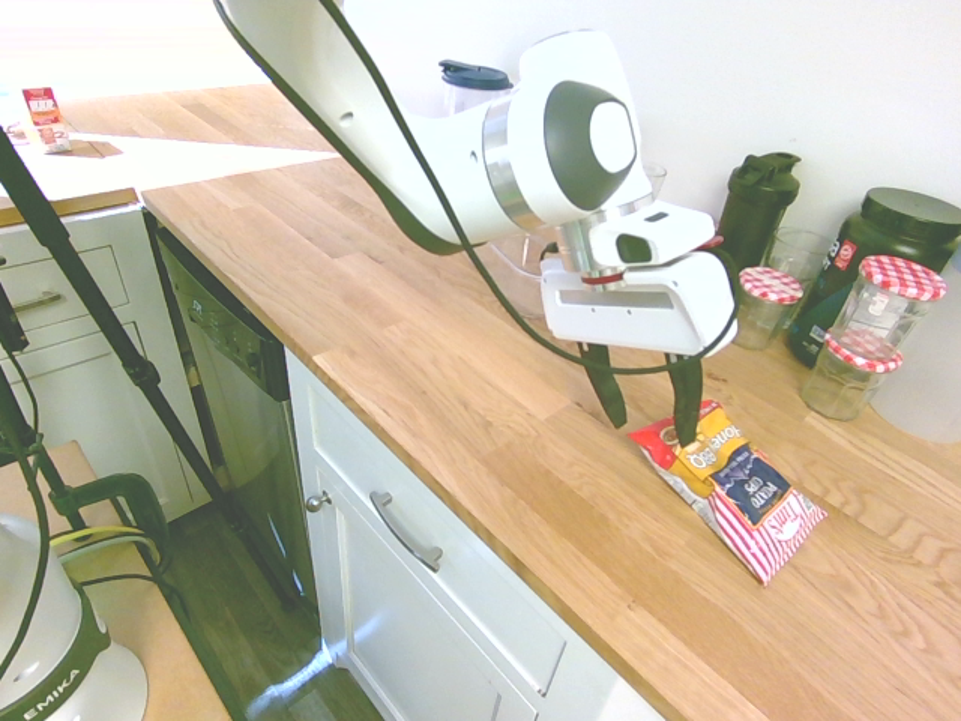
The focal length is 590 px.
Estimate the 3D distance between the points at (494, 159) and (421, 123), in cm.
8.2
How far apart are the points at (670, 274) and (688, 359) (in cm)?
8.3
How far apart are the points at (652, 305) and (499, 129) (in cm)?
18.8
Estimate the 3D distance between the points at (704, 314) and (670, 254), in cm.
5.1
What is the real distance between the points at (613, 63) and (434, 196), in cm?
16.7
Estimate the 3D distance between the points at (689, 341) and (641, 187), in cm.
12.7
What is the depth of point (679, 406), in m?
0.500
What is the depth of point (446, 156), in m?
0.402
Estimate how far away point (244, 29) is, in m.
0.305
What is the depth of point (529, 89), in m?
0.377
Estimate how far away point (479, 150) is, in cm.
38.6
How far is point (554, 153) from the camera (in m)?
0.359
